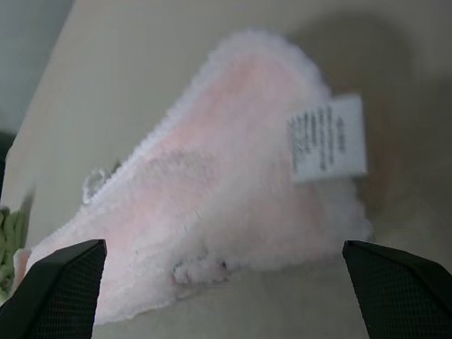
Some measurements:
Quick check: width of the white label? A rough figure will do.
0.02 meters

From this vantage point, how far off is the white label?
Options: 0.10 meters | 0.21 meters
0.10 meters

